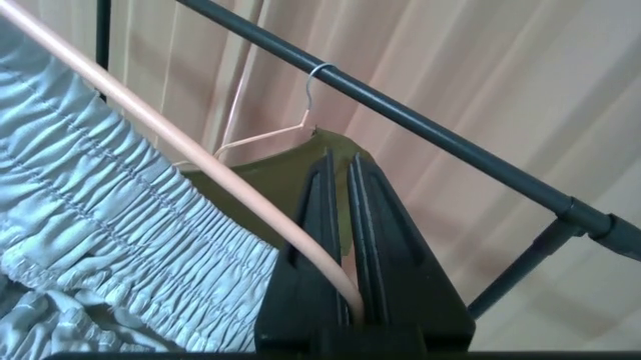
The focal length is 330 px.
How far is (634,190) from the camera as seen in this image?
48.5cm

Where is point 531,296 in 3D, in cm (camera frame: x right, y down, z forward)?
(43.6, 23.8, 65.3)

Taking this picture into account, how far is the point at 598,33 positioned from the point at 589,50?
2.0 cm

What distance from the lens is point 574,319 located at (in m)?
0.64

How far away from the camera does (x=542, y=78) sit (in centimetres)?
44.7

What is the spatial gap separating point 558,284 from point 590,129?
1.075 ft

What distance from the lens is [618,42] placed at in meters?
0.40

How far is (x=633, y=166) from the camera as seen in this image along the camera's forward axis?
1.532 ft

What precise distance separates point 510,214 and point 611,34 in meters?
0.31

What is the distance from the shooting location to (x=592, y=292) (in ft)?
1.98

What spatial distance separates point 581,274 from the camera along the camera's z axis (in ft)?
1.95

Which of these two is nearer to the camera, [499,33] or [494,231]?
[499,33]

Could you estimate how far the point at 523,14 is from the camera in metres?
0.42

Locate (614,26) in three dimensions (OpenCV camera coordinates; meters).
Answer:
(0.369, -0.192, 0.397)

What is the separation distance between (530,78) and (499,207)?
23.8cm

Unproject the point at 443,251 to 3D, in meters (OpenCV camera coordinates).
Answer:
(0.262, 0.150, 0.677)

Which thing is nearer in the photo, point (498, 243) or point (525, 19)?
point (525, 19)

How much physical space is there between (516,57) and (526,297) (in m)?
0.49

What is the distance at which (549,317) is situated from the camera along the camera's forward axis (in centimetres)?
66.2

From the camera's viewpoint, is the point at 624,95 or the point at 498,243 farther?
the point at 498,243

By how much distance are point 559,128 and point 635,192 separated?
0.527 ft
